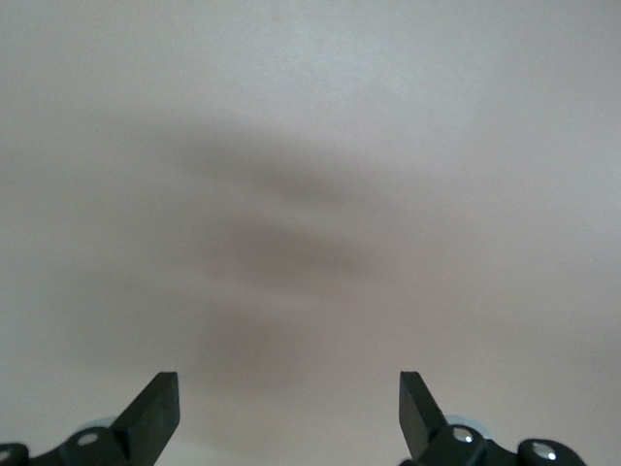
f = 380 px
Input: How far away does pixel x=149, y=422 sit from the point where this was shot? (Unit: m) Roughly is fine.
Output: 0.12
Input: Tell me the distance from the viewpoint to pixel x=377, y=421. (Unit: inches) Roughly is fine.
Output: 15
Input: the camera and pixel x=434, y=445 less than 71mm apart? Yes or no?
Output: no
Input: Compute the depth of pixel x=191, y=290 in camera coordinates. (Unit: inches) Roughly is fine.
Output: 13
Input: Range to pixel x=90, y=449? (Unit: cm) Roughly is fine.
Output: 10
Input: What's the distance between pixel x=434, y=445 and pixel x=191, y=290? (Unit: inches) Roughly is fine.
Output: 11
